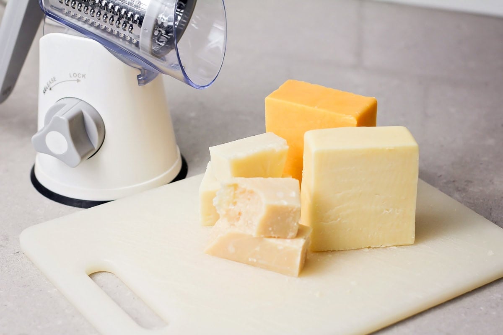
How broad is the orange cheddar cheese block at <312, 115>?
70 millimeters
How much is the width of the pale yellow cheese block at <360, 186>?
77 millimeters
Not the length, the width: how wide is the gray plastic knob at <70, 131>?
53 millimeters
